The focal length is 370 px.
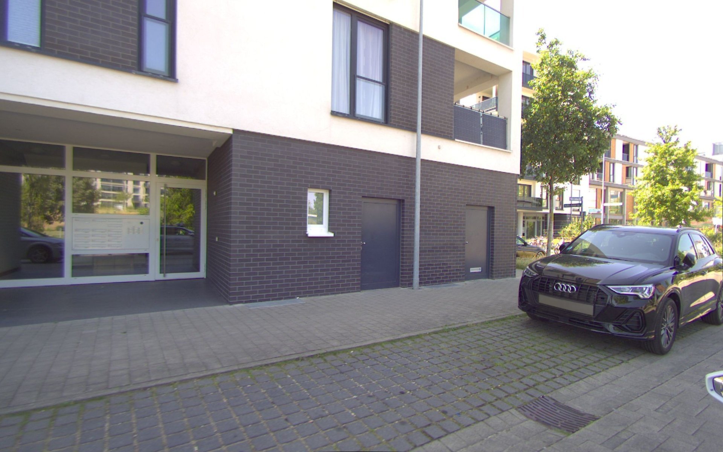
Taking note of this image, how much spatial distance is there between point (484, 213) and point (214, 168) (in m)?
7.22

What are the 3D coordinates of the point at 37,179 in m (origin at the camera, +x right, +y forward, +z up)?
(-10.46, 11.88, 1.52)

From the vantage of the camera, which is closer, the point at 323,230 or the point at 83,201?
the point at 323,230

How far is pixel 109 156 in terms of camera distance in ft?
38.3

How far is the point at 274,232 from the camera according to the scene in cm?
696

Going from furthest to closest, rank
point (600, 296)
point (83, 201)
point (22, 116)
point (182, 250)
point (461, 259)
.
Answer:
point (182, 250) → point (83, 201) → point (461, 259) → point (22, 116) → point (600, 296)

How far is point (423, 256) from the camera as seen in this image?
9.10 meters

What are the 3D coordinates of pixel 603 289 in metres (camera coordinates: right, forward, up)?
(3.01, 4.66, -0.74)

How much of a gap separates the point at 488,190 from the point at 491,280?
2501mm

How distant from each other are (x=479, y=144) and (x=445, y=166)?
149 cm

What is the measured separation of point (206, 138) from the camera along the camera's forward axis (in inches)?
297

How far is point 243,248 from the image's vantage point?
6685mm

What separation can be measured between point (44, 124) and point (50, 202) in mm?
8006

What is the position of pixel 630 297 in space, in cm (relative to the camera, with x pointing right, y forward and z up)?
(329, 457, -81)

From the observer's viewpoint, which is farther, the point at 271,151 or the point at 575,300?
the point at 271,151

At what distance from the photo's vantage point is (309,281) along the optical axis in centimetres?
738

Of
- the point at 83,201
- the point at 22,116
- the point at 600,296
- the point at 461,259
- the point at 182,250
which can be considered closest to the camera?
the point at 600,296

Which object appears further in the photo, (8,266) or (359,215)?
(8,266)

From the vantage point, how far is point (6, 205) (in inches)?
395

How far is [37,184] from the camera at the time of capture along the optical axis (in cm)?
1206

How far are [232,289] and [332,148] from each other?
128 inches

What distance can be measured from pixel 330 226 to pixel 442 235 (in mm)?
3297

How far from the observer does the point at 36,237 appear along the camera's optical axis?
12.9m
